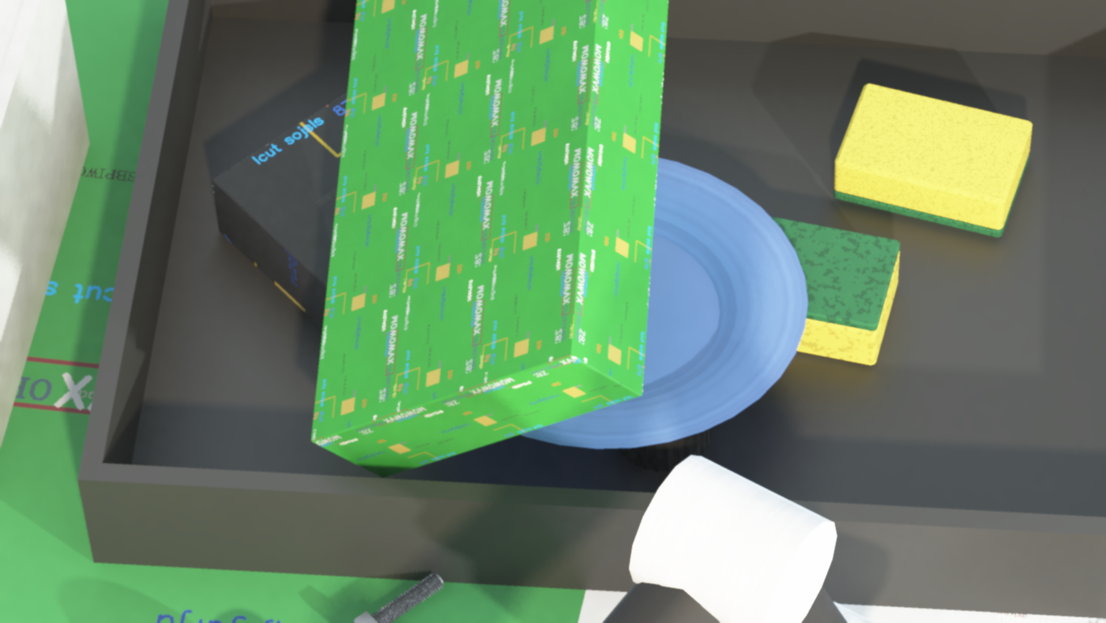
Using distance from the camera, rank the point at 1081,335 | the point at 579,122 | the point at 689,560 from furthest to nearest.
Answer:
the point at 1081,335
the point at 579,122
the point at 689,560

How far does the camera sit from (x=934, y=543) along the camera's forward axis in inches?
85.17

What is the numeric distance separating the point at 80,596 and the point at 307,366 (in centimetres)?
18.7

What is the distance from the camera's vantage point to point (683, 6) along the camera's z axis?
2.437 meters

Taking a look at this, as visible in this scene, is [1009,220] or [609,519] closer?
[609,519]

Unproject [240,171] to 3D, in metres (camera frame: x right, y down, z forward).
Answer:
(-0.173, -0.077, 2.343)

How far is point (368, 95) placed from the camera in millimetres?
2261

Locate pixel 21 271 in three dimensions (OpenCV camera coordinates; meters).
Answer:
(-0.289, -0.022, 2.297)

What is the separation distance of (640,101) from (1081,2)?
0.356 m

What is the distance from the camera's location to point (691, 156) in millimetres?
2402

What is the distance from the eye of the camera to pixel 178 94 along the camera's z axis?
2.372 meters

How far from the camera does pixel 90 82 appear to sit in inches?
96.58

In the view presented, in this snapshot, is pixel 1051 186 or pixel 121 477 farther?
pixel 1051 186

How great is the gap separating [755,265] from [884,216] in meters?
0.114

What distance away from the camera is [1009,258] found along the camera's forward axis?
2.350 meters

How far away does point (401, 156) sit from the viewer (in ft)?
7.289

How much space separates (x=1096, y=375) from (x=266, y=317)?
1.499 ft

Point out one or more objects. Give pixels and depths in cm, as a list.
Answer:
- bolt (404,602): 220.8 cm
